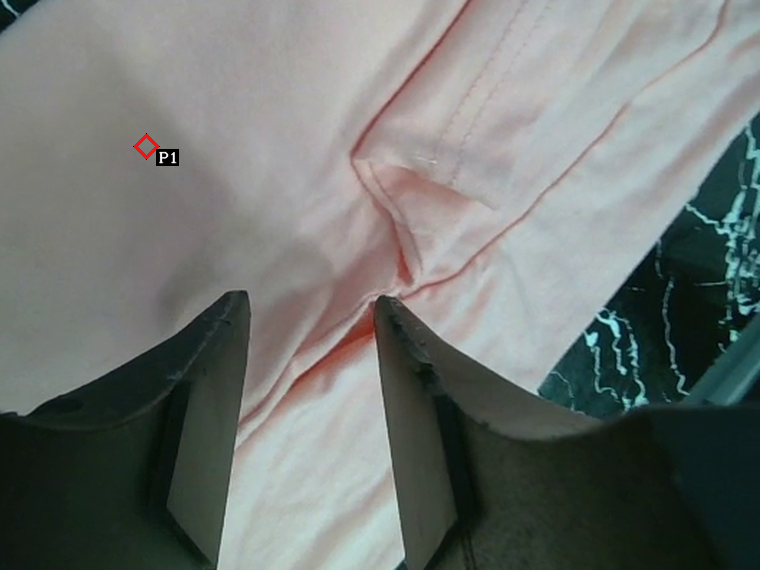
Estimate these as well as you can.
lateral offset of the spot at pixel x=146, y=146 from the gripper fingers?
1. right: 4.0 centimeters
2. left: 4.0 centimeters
2
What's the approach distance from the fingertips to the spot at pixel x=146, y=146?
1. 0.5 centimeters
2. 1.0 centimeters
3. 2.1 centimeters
3
